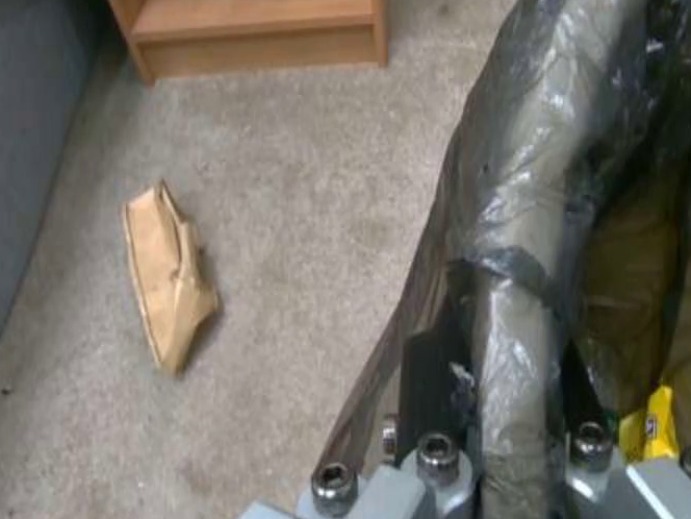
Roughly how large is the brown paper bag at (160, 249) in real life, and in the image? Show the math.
Physical size ≈ 18.4 cm
Edges: (142, 193), (191, 343)
Size in pixels = √((191 - 142)² + (343 - 193)²) = 158 px
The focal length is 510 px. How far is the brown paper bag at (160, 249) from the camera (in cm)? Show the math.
Distance from the camera = focal length · physical size / size in pixels = 510 · 18.4 / 158 = 59.4 cm
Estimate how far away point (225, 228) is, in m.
0.672
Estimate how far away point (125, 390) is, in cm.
57.3
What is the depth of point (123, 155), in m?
0.749
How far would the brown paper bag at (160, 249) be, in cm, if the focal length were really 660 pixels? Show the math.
Distance from the camera = focal length · physical size / size in pixels = 660 · 18.4 / 158 = 76.9 cm
